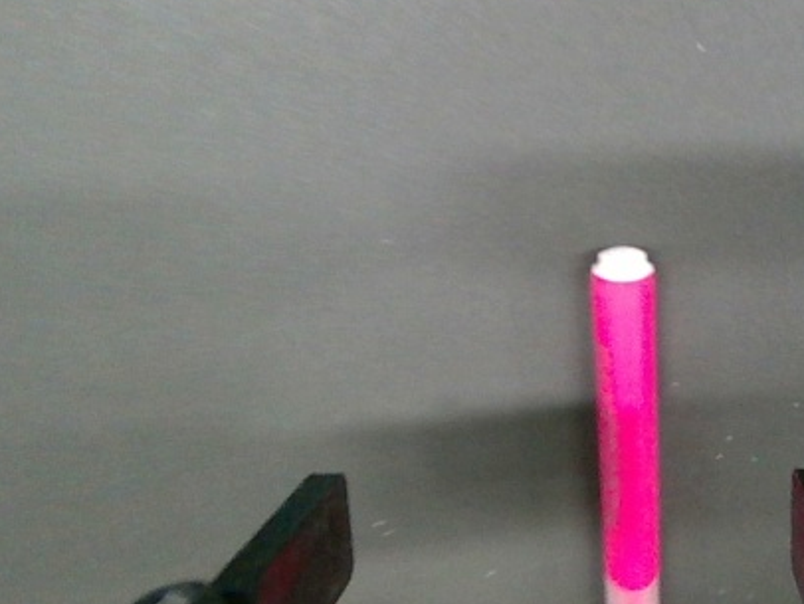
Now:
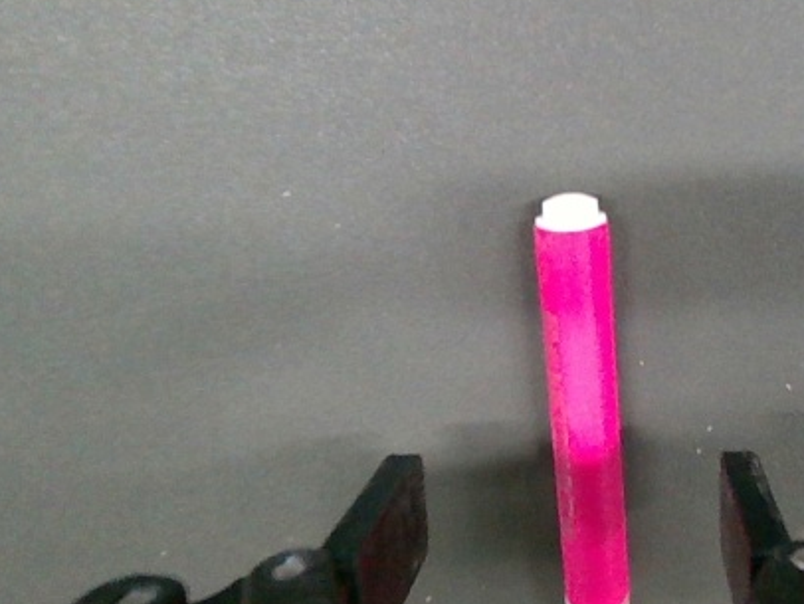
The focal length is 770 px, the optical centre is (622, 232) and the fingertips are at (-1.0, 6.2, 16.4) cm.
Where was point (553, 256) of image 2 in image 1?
[607, 300]
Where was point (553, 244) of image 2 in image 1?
[608, 291]
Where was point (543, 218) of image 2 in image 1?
[598, 267]
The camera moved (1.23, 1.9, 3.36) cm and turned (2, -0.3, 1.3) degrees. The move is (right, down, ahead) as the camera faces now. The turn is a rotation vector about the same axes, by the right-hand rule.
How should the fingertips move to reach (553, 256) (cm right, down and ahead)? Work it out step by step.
Match in image 1: (607, 300)
Lens distortion: small
With the camera's turn undone = (607, 300) rotated by (-2, 0.3, -1.3) degrees = (613, 327)
Shift in y = 327 - 256 = 71 px
Pixels from centre = 327 - 232 = 95 px
Depth = (focal length × move down - pixels from centre × move ahead) / shift = (770 × 1.9 - 95 × 3.36) / 71 = (1463 - 319.2) / 71 = 1143.8 / 71 = 16.1 cm
Right of the camera = (x - centre x) × depth / focal length = (553 - 622) × 16.1 / 770 = -1.4 cm
Down from the camera = (y - centre y) × depth / focal length = (256 - 232) × 16.1 / 770 = 0.5 cm
From the fingertips = (right, down, depth) - fingertips = (-1.4, 0.5, 16.1) - (-1.0, 6.2, 16.4) = (-0.4, -5.7, -0.3) cm
Would the fingertips close on that exact spot? no
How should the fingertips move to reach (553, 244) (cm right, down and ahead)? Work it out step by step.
Match in image 1: (608, 291)
Lens distortion: small
With the camera's turn undone = (608, 291) rotated by (-2, 0.3, -1.3) degrees = (614, 318)
Shift in y = 318 - 244 = 74 px
Pixels from centre = 318 - 232 = 86 px
Depth = (focal length × move down - pixels from centre × move ahead) / shift = (770 × 1.9 - 86 × 3.36) / 74 = (1463 - 288.96) / 74 = 1174.04 / 74 = 15.9 cm
Right of the camera = (x - centre x) × depth / focal length = (553 - 622) × 15.9 / 770 = -1.4 cm
Down from the camera = (y - centre y) × depth / focal length = (244 - 232) × 15.9 / 770 = 0.2 cm
From the fingertips = (right, down, depth) - fingertips = (-1.4, 0.2, 15.9) - (-1.0, 6.2, 16.4) = (-0.4, -6.0, -0.5) cm
Would the fingertips close on that exact spot? no
